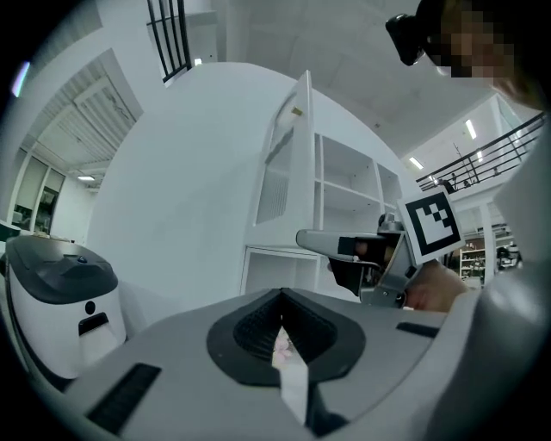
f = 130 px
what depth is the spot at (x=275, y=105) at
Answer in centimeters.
Maybe 93.3 centimeters.
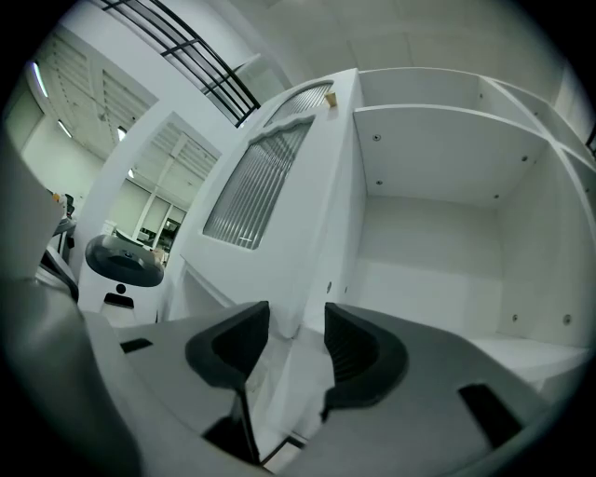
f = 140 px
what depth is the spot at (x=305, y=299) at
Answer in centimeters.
Maybe 11.0 centimeters.
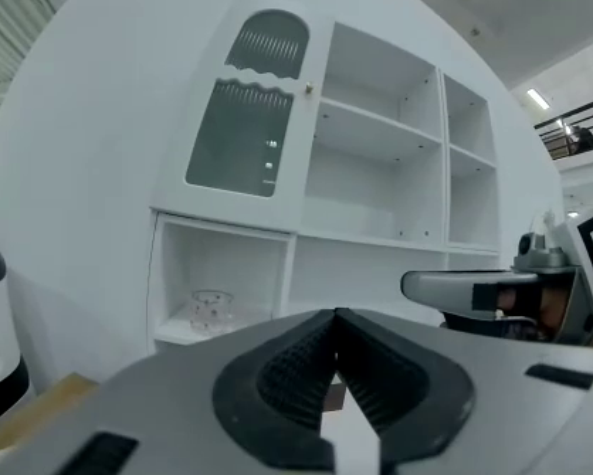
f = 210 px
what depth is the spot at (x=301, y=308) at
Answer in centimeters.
Maybe 69.1 centimeters.
